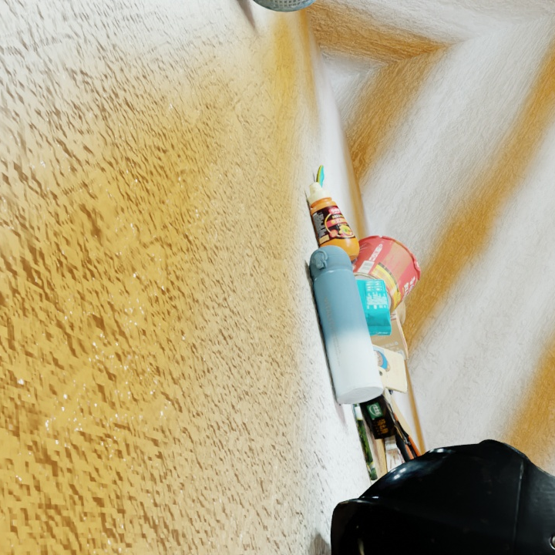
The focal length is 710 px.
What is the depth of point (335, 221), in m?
1.184
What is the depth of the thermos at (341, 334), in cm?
96.9
